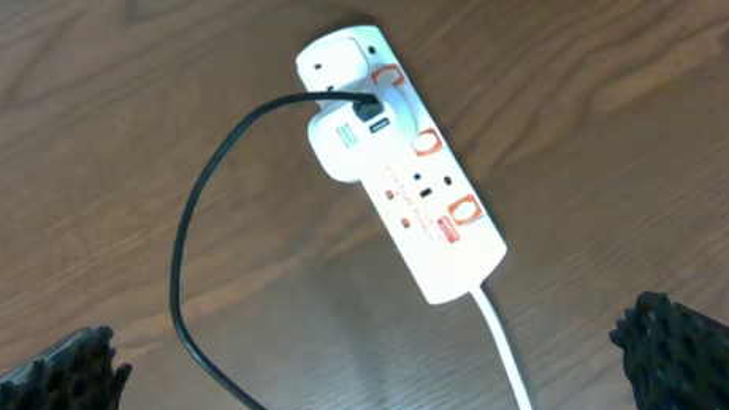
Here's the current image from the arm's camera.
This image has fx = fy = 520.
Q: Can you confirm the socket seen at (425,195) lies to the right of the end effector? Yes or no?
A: yes
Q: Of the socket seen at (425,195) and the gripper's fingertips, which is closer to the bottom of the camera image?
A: the gripper's fingertips
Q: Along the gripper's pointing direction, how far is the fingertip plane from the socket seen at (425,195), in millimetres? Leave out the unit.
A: 245
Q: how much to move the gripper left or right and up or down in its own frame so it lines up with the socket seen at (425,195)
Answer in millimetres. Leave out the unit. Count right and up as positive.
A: 51, -94
